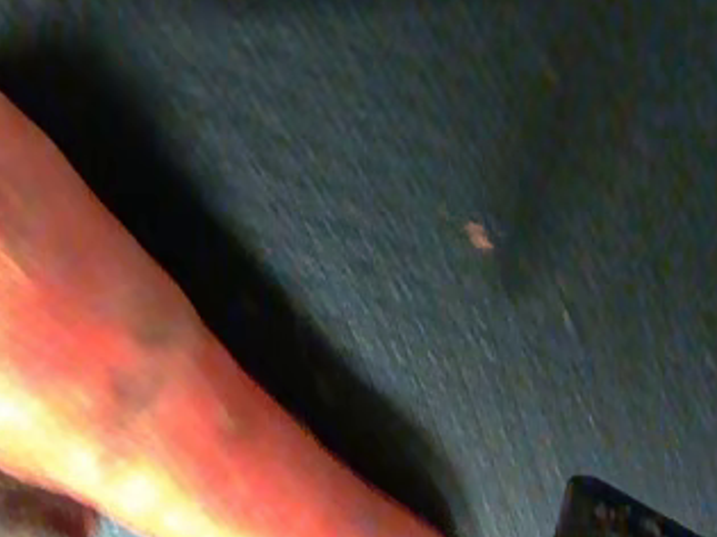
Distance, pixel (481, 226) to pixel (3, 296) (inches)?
2.6 inches

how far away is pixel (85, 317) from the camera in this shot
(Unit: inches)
3.3 inches

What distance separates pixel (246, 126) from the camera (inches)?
3.8 inches

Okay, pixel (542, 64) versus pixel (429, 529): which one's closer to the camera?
pixel (542, 64)

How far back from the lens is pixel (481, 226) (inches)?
4.4 inches

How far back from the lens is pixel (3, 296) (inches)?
3.1 inches

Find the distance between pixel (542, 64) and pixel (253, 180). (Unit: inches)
1.6 inches

